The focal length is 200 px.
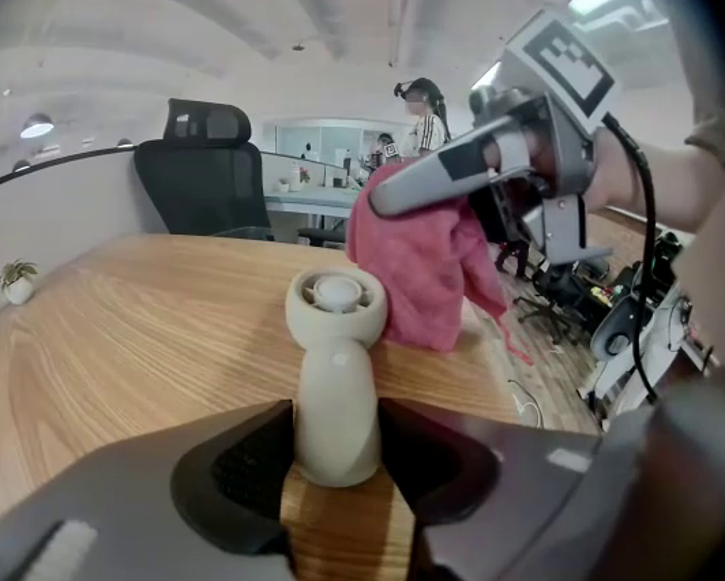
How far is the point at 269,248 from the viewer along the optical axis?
12.44 inches

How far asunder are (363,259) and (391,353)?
0.078 meters

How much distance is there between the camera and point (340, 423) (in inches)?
3.22

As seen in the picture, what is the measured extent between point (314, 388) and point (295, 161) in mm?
1800

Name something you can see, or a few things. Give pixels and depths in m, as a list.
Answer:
- cloth [420, 273]: 0.148 m

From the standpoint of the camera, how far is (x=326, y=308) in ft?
0.397

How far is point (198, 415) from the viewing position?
0.087 meters

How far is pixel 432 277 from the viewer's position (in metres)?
0.147

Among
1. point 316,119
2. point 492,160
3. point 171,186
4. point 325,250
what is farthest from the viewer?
point 316,119

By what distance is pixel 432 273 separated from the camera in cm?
14.6

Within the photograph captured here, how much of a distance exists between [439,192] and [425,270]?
53mm

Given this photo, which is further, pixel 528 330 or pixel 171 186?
pixel 528 330

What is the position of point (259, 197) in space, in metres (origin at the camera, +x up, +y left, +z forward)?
(0.411, 0.433, 0.784)

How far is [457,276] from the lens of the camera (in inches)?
5.69

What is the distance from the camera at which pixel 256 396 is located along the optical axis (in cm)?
10.9

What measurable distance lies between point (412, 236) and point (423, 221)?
13 mm

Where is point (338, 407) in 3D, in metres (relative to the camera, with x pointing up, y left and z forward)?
(-0.054, 0.010, 0.087)

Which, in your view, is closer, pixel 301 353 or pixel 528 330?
pixel 301 353
